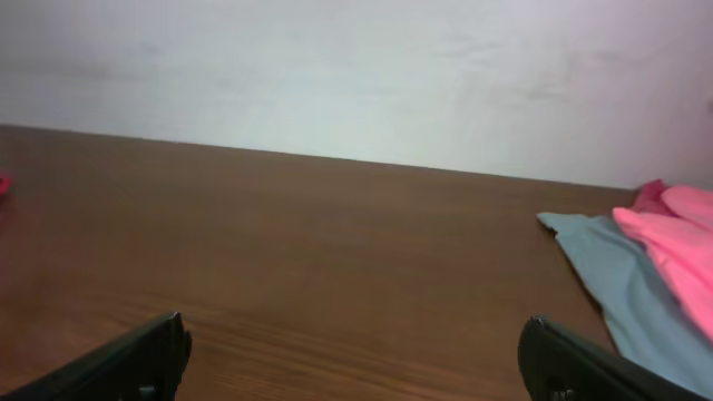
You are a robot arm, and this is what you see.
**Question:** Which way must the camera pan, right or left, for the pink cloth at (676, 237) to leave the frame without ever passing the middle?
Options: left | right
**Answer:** left

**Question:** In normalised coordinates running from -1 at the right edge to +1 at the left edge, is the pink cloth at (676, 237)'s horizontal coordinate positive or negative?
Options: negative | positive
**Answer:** negative

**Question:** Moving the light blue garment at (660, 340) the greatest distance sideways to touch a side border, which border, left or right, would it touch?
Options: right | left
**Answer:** left

